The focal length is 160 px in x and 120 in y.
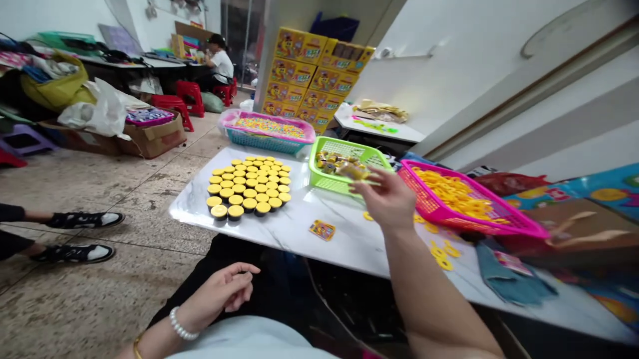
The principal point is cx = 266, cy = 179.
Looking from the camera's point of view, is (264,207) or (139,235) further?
(139,235)

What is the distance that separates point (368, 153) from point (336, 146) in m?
0.131

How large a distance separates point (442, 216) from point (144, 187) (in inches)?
63.53

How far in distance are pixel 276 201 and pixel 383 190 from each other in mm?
210

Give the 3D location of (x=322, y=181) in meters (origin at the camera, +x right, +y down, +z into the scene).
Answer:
(0.166, 0.009, 0.460)

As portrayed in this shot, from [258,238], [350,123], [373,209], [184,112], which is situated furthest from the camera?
[184,112]

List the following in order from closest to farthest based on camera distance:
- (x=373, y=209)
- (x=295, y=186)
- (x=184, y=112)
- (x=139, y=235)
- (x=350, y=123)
1. (x=373, y=209)
2. (x=295, y=186)
3. (x=139, y=235)
4. (x=350, y=123)
5. (x=184, y=112)

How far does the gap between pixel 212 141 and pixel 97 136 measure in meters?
0.906

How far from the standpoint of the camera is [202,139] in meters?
1.829

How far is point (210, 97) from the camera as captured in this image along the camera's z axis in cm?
246.4

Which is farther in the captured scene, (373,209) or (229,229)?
(229,229)

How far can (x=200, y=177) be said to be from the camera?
0.434 m

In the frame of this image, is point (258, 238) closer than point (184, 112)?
Yes

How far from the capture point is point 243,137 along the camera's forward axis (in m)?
0.575

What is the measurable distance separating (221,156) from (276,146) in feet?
0.696

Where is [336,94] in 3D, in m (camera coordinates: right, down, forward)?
(0.281, -0.453, 0.627)

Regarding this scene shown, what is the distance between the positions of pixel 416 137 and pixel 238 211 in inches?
67.87

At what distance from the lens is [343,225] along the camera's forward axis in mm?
386

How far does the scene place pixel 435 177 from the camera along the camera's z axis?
60.9 cm

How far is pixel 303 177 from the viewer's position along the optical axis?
1.672 ft

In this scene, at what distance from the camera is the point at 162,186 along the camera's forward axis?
1231 mm

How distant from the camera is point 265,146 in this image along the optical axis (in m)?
0.601

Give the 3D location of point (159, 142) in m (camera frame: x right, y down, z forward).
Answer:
(-0.938, -0.428, 1.376)
